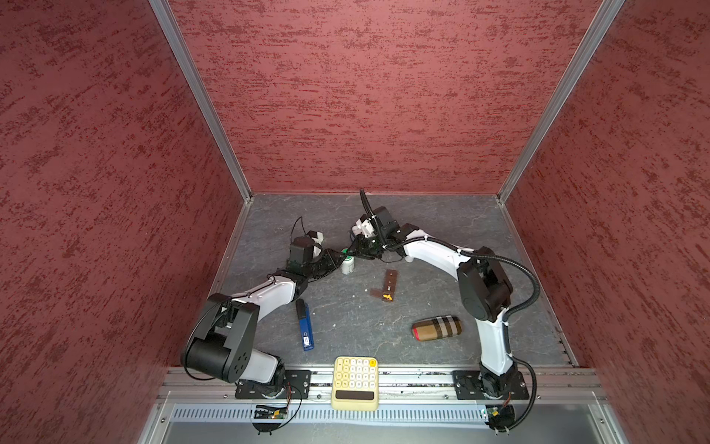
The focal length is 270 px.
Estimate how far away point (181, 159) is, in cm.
83.3
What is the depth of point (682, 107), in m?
0.566
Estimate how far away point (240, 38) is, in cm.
78.3
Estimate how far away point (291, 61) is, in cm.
82.7
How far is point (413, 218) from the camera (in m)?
1.156
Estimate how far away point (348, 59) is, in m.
0.814
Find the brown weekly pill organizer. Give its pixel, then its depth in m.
(387, 294), 0.926 m
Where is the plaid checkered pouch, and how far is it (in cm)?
(432, 328), 83.1 cm
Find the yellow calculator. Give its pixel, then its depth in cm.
(355, 382), 74.3 cm
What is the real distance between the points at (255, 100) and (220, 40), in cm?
18.4
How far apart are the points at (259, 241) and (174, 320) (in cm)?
37.6
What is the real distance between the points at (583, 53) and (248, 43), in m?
0.985
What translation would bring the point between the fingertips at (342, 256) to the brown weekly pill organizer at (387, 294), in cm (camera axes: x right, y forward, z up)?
15.3, 1.4, -13.1
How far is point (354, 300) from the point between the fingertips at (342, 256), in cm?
15.9
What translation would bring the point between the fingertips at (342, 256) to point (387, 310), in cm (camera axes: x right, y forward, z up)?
15.2, -0.7, -18.0
